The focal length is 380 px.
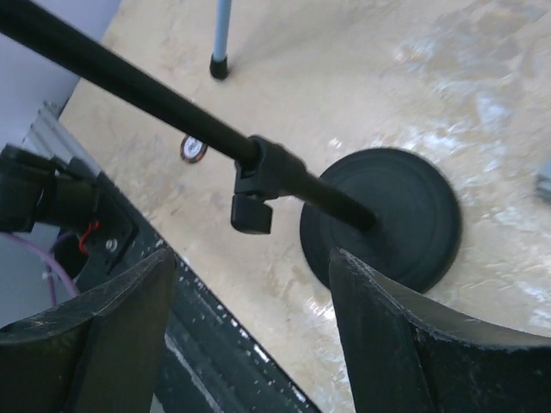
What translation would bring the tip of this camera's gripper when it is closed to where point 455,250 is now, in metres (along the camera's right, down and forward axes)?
(0.124, 0.000, 0.095)

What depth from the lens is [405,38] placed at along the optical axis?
306mm

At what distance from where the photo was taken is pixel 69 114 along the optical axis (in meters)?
0.584

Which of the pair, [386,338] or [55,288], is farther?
[55,288]

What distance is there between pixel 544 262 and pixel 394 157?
110 mm

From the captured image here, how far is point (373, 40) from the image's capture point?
321mm

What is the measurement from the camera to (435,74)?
11.27 inches

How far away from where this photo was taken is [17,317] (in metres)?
0.513

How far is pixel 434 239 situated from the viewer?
24.6 cm

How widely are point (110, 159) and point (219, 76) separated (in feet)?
0.654

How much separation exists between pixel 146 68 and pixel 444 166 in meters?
0.402

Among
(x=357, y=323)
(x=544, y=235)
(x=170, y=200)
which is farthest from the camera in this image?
(x=170, y=200)

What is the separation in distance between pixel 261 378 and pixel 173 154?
25.7 centimetres

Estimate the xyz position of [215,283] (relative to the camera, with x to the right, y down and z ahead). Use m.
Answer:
(-0.056, 0.072, 0.346)

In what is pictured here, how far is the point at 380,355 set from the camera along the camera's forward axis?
8.2cm

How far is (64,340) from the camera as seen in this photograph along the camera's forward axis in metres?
0.060

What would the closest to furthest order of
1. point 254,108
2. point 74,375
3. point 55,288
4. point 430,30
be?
1. point 74,375
2. point 430,30
3. point 254,108
4. point 55,288

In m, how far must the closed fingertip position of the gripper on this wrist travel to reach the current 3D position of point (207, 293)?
0.211

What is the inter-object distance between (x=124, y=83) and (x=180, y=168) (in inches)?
11.95

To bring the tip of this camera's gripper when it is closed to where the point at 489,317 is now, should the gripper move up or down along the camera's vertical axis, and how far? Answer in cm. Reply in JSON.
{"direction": "down", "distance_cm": 3.9}

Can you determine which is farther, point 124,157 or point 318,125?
point 124,157

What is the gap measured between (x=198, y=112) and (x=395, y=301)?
0.301 feet

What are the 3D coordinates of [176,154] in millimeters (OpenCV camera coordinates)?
(-114, -59, 420)

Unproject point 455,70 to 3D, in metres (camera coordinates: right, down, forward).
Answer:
(0.130, -0.098, 0.279)

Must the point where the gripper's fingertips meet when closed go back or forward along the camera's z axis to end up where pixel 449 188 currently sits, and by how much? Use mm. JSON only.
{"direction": "forward", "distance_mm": 102}

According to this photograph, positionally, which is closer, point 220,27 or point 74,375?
point 74,375

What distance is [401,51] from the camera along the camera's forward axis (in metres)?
0.305
